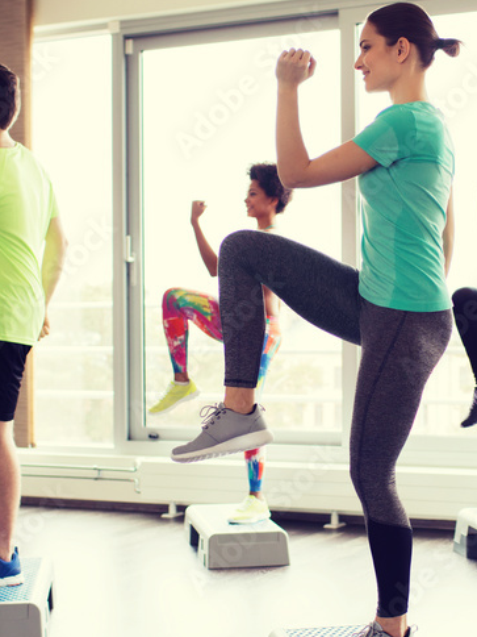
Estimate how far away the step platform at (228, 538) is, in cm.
344.7
